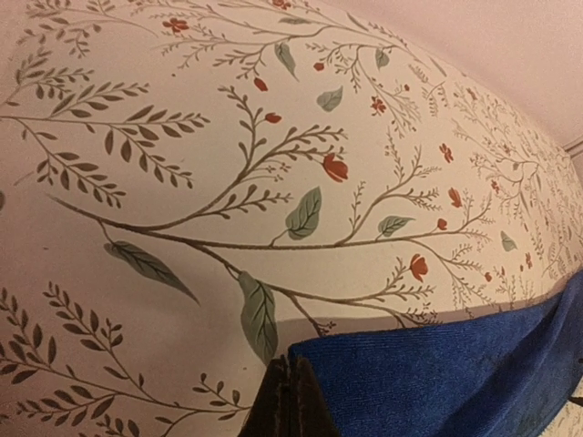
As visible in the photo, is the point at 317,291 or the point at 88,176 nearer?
the point at 88,176

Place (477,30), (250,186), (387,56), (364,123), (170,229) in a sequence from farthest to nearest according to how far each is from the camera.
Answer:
(477,30), (387,56), (364,123), (250,186), (170,229)

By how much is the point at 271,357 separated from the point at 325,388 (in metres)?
0.027

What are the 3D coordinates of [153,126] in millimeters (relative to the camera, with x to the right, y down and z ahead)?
(-61, -40, 128)

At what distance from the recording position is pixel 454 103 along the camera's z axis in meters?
0.263

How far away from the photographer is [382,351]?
0.439 ft

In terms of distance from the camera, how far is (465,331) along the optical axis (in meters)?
0.162

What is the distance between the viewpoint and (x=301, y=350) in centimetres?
12.1

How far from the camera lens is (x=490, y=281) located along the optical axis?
19.4cm

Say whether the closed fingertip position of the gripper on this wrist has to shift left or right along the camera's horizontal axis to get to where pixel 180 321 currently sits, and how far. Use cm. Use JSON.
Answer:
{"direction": "left", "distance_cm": 4.1}

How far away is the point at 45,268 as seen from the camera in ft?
0.297

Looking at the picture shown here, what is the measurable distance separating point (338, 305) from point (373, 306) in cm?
2.1

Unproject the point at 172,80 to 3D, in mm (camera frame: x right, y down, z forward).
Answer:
(-59, -68, 140)

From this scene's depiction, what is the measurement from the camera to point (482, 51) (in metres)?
0.303

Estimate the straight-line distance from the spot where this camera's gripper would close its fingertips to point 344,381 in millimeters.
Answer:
42

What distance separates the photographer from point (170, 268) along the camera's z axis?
11.2 centimetres

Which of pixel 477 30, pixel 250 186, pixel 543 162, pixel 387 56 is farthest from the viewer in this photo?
pixel 543 162

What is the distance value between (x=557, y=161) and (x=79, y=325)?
0.667m

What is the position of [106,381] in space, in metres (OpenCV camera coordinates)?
(-0.065, 0.060, 0.087)

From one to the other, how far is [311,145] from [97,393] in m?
0.151

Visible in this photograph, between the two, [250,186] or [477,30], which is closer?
[250,186]

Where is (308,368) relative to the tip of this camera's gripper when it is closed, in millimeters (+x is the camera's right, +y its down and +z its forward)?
(5, -7, -11)

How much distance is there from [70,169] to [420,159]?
206 mm

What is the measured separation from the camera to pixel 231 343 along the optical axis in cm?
11.2

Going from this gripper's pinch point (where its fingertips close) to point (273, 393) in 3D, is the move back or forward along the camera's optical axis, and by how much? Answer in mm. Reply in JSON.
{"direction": "back", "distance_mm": 23}

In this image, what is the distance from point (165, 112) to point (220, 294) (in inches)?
3.42

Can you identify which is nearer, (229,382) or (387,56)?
(229,382)
